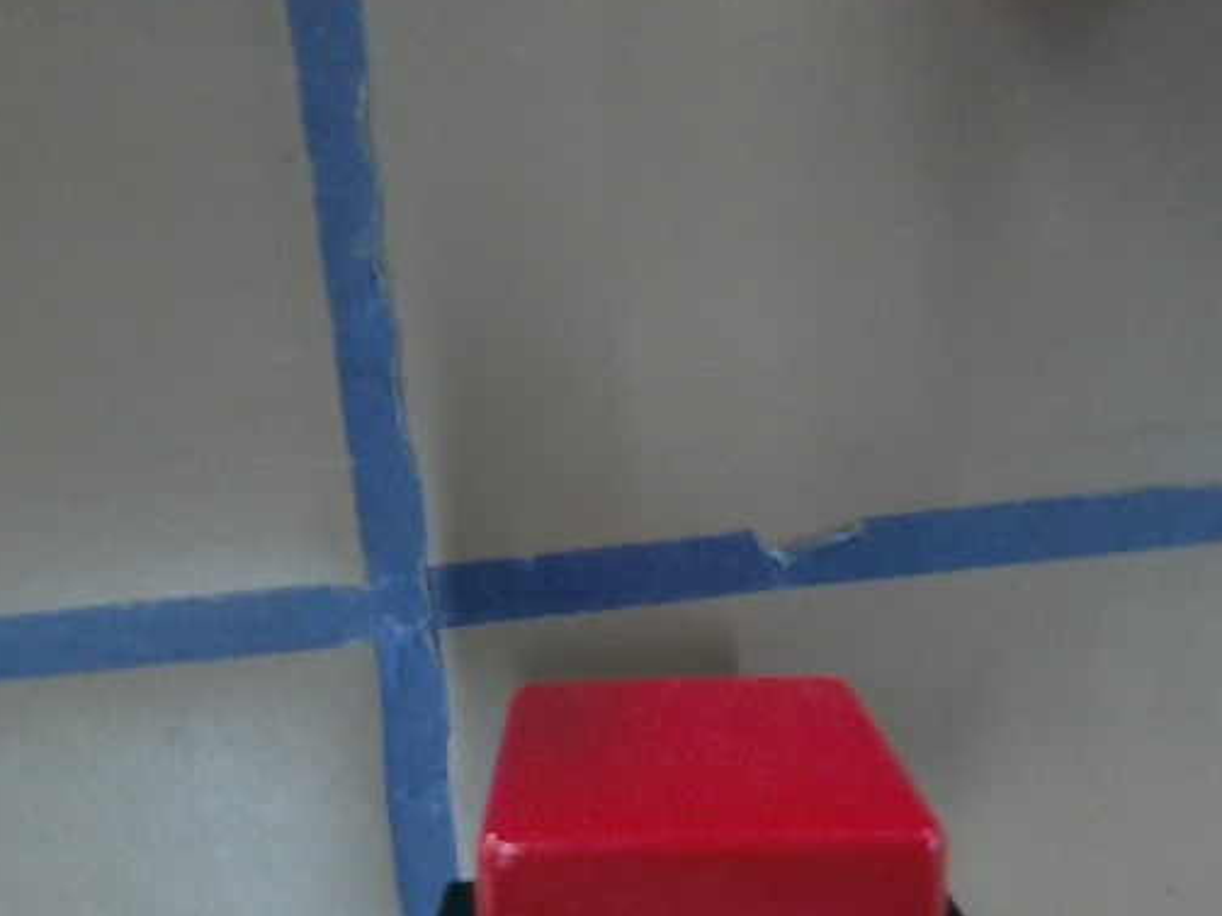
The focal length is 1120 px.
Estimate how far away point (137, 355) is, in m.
0.16
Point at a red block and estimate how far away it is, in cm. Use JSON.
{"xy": [713, 907], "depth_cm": 11.6}
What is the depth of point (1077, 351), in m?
0.17
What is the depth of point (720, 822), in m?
0.12
